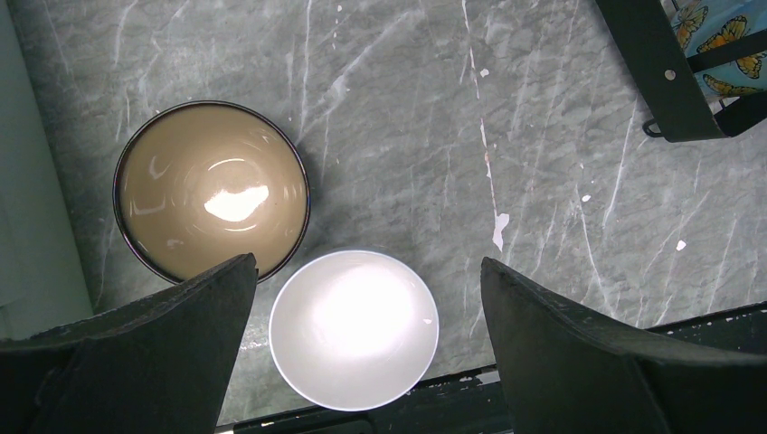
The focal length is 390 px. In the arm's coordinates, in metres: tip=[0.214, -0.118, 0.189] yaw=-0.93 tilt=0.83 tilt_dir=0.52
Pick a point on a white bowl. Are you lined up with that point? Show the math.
White bowl: pixel (353, 321)
Going straight down, the gripper lands at: (348, 226)
Gap right in the picture ≈ 0.003 m
Gap up in the picture ≈ -0.077 m
Picture right, in the arm's axes = (cos(yaw), sin(yaw)) = (cos(-0.93), sin(-0.93)) = (0.598, -0.802)
Picture up, in the arm's axes = (-sin(yaw), cos(yaw)) = (0.802, 0.598)
Move = gap right × picture right + gap up × picture up = 0.003 × (0.598, -0.802) + (-0.077) × (0.802, 0.598) = (-0.060, -0.048) m
Target = tip + move = (0.214, -0.118) + (-0.060, -0.048) = (0.154, -0.166) m
Length of the move = √((-0.060)² + (-0.048)²) = 0.077 m
Lined up (within 0.02 m)? 0.077 ≥ 0.02, so no
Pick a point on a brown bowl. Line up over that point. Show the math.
Brown bowl: pixel (212, 202)
Going straight down, the gripper lands at: (348, 226)
Gap right in the picture ≈ -0.105 m
Gap up in the picture ≈ 0.020 m
Picture right, in the arm's axes = (cos(yaw), sin(yaw)) = (cos(-0.93), sin(-0.93)) = (0.598, -0.802)
Picture up, in the arm's axes = (-sin(yaw), cos(yaw)) = (0.802, 0.598)
Move = gap right × picture right + gap up × picture up = -0.105 × (0.598, -0.802) + 0.020 × (0.802, 0.598) = (-0.047, 0.096) m
Target = tip + move = (0.214, -0.118) + (-0.047, 0.096) = (0.167, -0.022) m
Length of the move = √((-0.047)² + 0.096²) = 0.107 m
Lined up already (within 0.02 m)? 0.107 ≥ 0.02, so no
